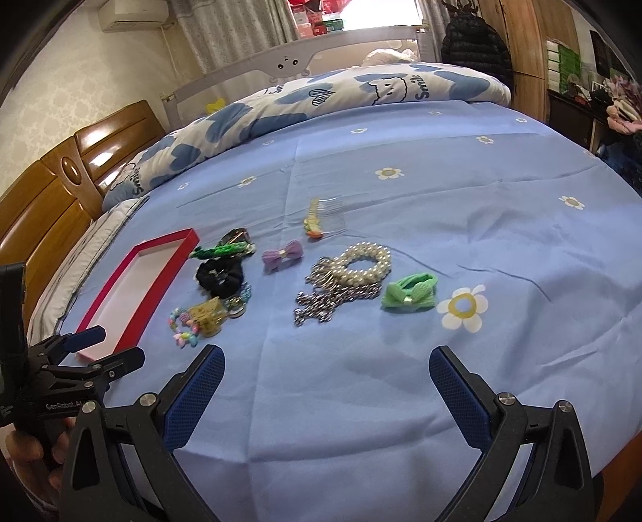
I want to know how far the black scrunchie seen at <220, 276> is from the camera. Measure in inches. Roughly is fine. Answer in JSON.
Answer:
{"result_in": 12}
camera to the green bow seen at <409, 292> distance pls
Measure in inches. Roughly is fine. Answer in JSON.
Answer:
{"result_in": 8}
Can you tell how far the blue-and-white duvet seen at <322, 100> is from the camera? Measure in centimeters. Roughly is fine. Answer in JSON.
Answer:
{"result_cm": 78}
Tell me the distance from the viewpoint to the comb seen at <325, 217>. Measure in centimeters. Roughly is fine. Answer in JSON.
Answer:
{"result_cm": 37}
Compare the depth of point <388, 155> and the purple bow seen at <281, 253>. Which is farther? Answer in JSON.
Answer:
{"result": "point <388, 155>"}
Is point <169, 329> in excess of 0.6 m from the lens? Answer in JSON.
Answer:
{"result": false}
